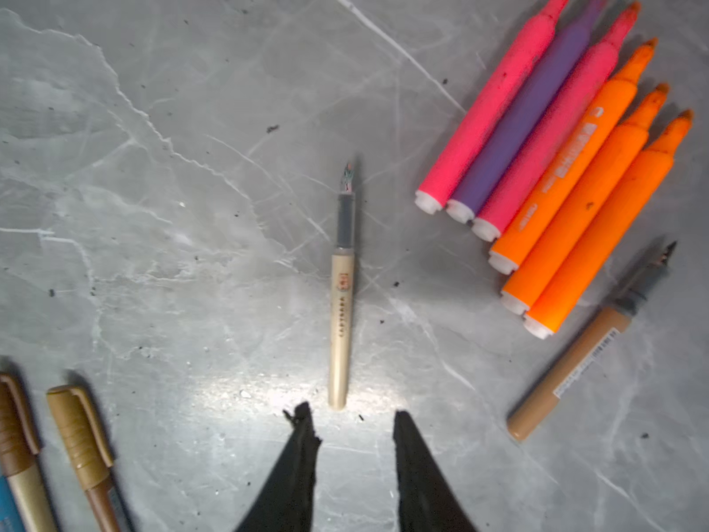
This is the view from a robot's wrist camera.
Input: What's the left-right and up-down distance between where the gripper is pointing and the beige pen located at 344,252 in cm? Just the number. Use signs: + is right and down.
Output: -0.3, -1.9
Input: What's the along-axis gap between the gripper tips and the brown pen located at 72,408 in cm? Just the number.
Output: 5.4
Input: how much do we shift the wrist sideways to center the fingers on the brown cap located at 7,414
(in cm) Just the number. Use signs: + is right.
Output: -20.1
Input: how far is the brown pen located at 72,408 off the gripper centerline, left or right in cm? Just the number. Count right as positive.
Output: -16.0
Input: What distance along the pointing axis separates the jaws from the brown cap located at 7,414 in cm? Just the number.
Output: 5.5
Input: What advance is still needed to bring the fingertips level with the beige pen located at 344,252 in cm? Just the number.
Output: 8.4
